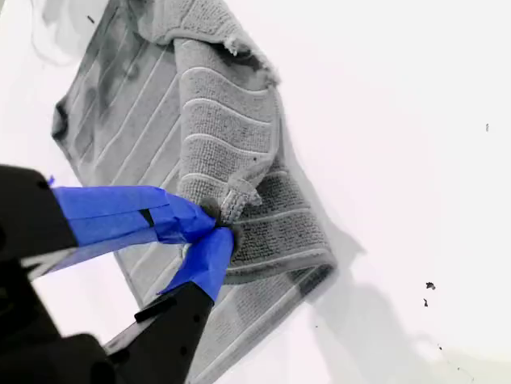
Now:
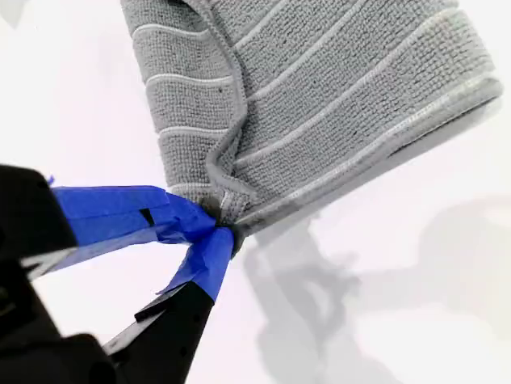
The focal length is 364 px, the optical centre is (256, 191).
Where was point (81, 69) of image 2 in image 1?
[59, 276]
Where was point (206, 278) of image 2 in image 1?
on the gripper
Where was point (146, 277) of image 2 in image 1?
out of view
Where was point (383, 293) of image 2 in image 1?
out of view
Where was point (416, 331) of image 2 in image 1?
out of view
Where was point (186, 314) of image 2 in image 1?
on the gripper
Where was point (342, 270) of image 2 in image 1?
out of view
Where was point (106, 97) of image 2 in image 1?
[74, 296]
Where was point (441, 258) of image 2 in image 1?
out of view
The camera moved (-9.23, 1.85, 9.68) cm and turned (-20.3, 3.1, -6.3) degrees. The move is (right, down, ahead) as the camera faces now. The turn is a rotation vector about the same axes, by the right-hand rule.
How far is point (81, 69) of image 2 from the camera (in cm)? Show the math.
In image 1: (59, 276)
Lens distortion: small
Corrected for the turn = (59, 276) rotated by (20.3, -3.1, 6.3) degrees = (33, 122)
Disparity in y = 122 − 69 = 53 px
Pixels from centre = 122 − 191 = -69 px
Depth = (focal length × move down − pixels from centre × move ahead) / disparity = (364 × 1.85 − (-69) × 9.68) / 53 = (673.4 − (-667.92)) / 53 = 1341.32 / 53 = 25.3 cm
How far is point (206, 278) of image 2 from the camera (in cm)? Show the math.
In image 1: it moves with the camera, so can't triangulate
Depth by eye ≈ 11.1 cm
